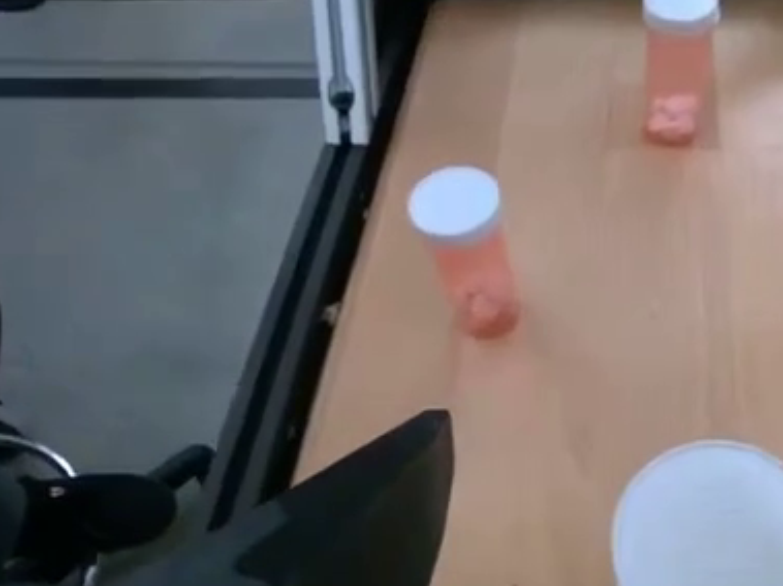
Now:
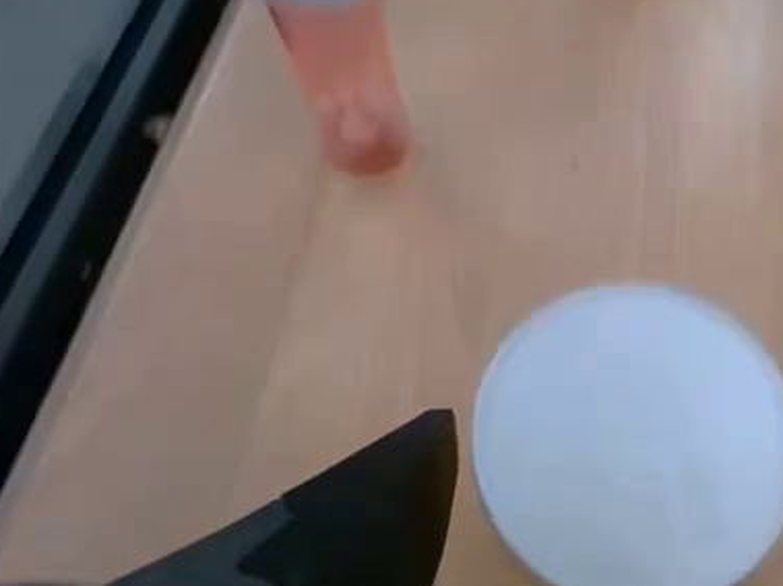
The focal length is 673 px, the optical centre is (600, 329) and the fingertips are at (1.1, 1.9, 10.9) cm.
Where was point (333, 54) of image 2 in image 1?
[469, 266]
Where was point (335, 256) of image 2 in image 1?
[473, 407]
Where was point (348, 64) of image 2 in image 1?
[478, 269]
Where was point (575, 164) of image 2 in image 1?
[649, 314]
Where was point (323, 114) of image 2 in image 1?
[457, 298]
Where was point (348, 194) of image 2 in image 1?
[475, 356]
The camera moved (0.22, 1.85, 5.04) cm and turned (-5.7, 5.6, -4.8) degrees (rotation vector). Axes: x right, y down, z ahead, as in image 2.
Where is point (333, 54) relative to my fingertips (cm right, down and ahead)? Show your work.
Match in image 1: (469, 266)
Lens distortion: small
Corrected for the turn = (469, 266) rotated by (5.7, -5.6, 4.8) degrees = (405, 181)
Shift in y = 181 - 54 = 127 px
Pixels from centre = 181 - 329 = -148 px
Depth = (focal length · move down - pixels from centre · move ahead) / shift = (673 · 1.85 - (-148) · 5.04) / 127 = (1245.05 - (-745.92)) / 127 = 1990.97 / 127 = 15.7 cm
Right of the camera = (x - centre x) · depth / focal length = (333 - 600) · 15.7 / 673 = -6.2 cm
Down from the camera = (y - centre y) · depth / focal length = (54 - 329) · 15.7 / 673 = -6.4 cm
From the fingertips = (right, down, depth) - fingertips = (-6.2, -6.4, 15.7) - (1.1, 1.9, 10.9) = (-7.3, -8.3, 4.8) cm
If I closed now, would that point be between the fingertips? no
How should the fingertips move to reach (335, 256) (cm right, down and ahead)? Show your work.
Match in image 1: (473, 407)
Lens distortion: small
Corrected for the turn = (473, 407) rotated by (5.7, -5.6, 4.8) degrees = (401, 327)
Shift in y = 327 - 256 = 71 px
Pixels from centre = 327 - 329 = -2 px
Depth = (focal length · move down - pixels from centre · move ahead) / shift = (673 · 1.85 - (-2) · 5.04) / 71 = (1245.05 - (-10.08)) / 71 = 1255.13 / 71 = 17.7 cm
Right of the camera = (x - centre x) · depth / focal length = (335 - 600) · 17.7 / 673 = -7.0 cm
Down from the camera = (y - centre y) · depth / focal length = (256 - 329) · 17.7 / 673 = -1.9 cm
From the fingertips = (right, down, depth) - fingertips = (-7.0, -1.9, 17.7) - (1.1, 1.9, 10.9) = (-8.1, -3.8, 6.8) cm
If I closed now, would that point be between the fingertips? no
